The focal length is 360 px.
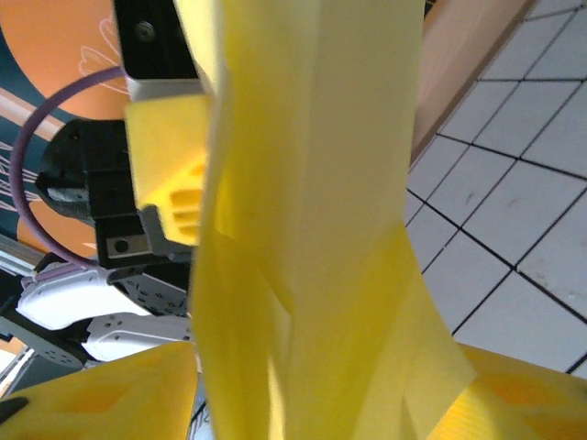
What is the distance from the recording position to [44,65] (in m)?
0.572

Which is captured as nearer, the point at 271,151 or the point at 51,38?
the point at 271,151

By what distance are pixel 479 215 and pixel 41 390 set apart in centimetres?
43.8

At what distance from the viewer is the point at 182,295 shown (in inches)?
10.96

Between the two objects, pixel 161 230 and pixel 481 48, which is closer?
pixel 161 230

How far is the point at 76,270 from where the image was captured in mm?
362

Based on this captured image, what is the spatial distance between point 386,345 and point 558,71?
0.488 metres

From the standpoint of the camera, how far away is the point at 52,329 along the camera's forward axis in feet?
1.340

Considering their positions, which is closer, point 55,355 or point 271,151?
point 271,151

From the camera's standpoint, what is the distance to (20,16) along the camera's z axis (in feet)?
1.766

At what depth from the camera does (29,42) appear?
1.825 ft

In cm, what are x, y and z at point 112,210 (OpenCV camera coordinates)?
(-8.1, -0.6, 16.2)

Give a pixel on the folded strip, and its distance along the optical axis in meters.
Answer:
(303, 229), 0.081 meters

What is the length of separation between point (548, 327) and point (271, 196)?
305mm

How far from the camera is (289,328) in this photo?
3.15 inches

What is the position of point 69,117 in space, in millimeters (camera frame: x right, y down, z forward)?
(-380, -180, 609)

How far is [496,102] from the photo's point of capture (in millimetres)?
498

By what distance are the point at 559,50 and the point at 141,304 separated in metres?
0.552
